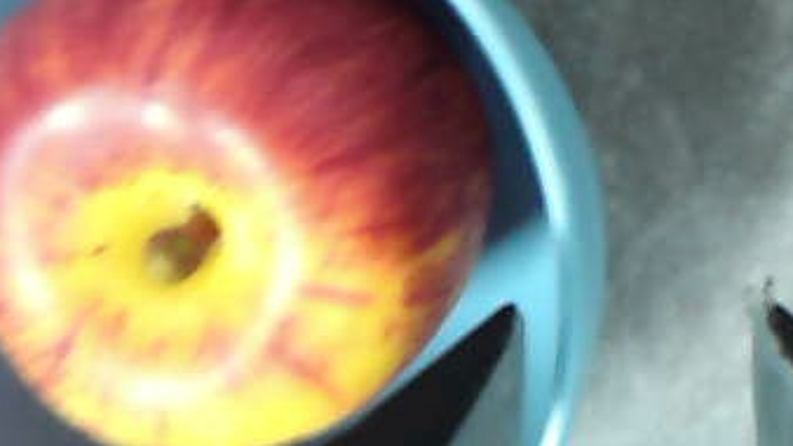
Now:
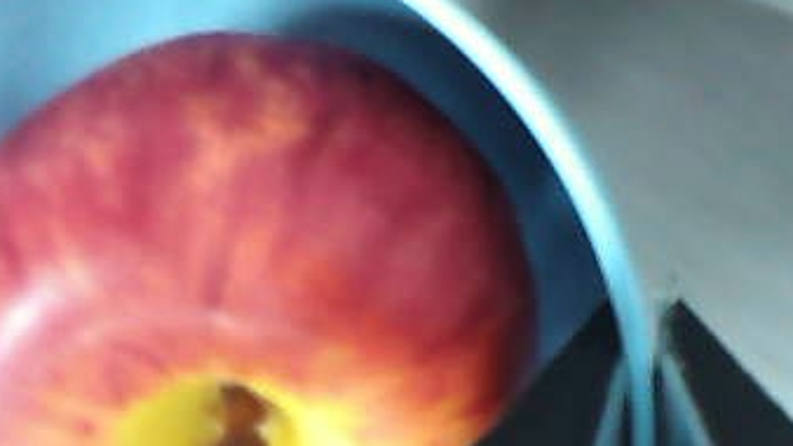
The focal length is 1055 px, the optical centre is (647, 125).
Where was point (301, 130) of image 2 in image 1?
moved
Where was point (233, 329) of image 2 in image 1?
moved
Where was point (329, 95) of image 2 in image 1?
moved
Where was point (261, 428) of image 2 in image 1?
moved
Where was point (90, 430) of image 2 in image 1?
moved
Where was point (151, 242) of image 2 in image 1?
moved
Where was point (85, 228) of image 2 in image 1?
moved
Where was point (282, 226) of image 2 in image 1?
moved
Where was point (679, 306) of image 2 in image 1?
on the gripper
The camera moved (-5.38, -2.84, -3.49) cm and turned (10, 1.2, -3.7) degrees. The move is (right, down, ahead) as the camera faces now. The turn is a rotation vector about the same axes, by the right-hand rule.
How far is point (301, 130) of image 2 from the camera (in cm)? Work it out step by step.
Same point in image 1: it moved, so can't triangulate
Depth ≈ 12.1 cm
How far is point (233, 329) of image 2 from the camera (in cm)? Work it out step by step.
Same point in image 1: it moved, so can't triangulate
Depth ≈ 11.3 cm
